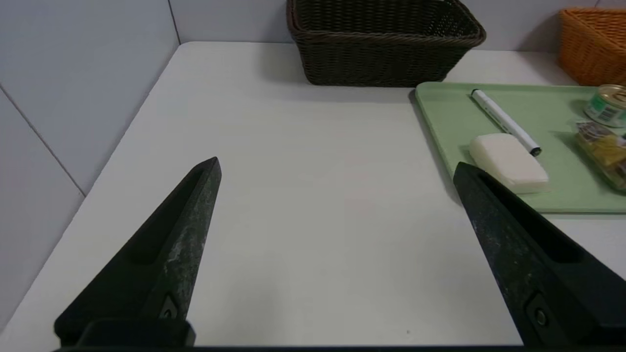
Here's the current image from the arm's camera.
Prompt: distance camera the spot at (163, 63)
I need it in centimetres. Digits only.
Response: 55.5

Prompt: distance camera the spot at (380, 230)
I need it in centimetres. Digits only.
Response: 33.1

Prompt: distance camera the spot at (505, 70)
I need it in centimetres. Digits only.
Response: 59.0

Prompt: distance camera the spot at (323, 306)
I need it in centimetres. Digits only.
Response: 27.6

